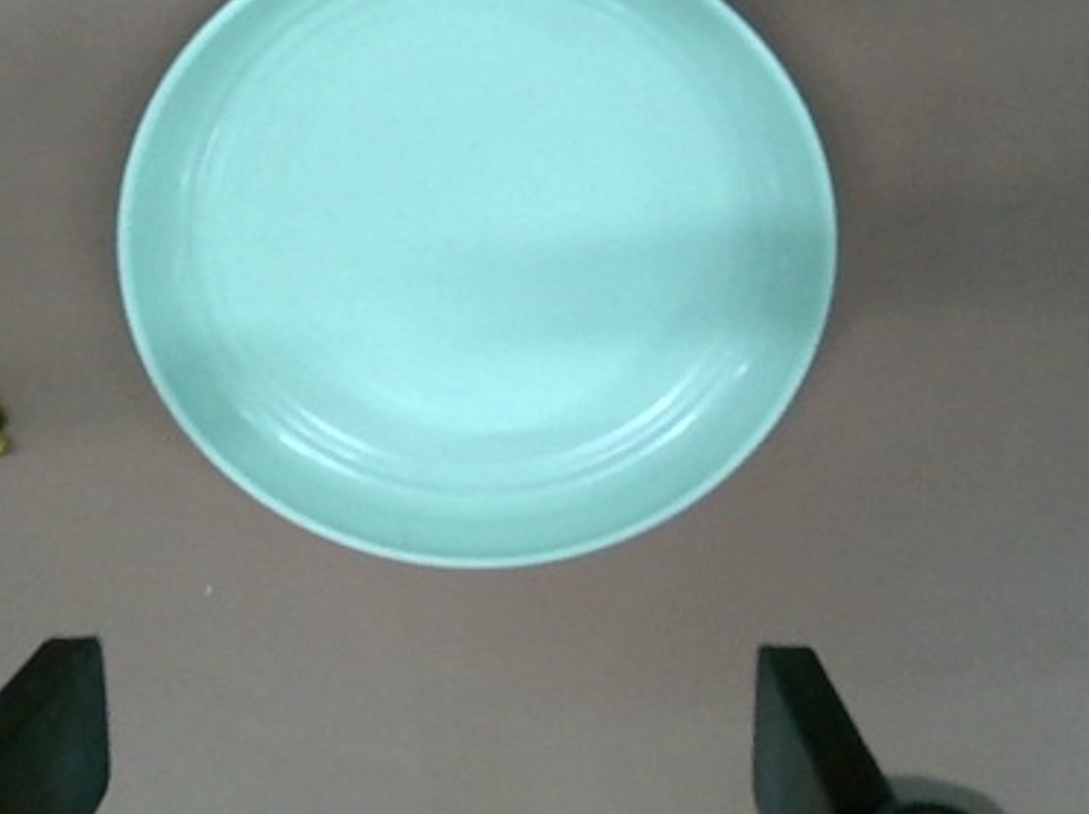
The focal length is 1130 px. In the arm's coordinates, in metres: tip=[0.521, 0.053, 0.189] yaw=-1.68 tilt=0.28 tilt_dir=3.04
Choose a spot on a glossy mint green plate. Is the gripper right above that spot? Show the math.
Glossy mint green plate: pixel (480, 196)
Where the gripper would land: (467, 224)
Error right in the picture: about 0.004 m
Error up in the picture: about 0.008 m
Picture right, in the arm's axes = (cos(yaw), sin(yaw)) = (cos(-1.68), sin(-1.68)) = (-0.109, -0.994)
Picture up, in the arm's axes = (-sin(yaw), cos(yaw)) = (0.994, -0.109)
Move = error right * picture right + error up * picture up = 0.004 * (-0.109, -0.994) + 0.008 * (0.994, -0.109) = (0.008, -0.005) m
Target = tip + move = (0.521, 0.053) + (0.008, -0.005) = (0.529, 0.048) m
Distance to move = sqrt(0.008^2 + (-0.005)^2) = 0.009 m
Lined up (within 0.02 m)? 0.009 < 0.02, so yes
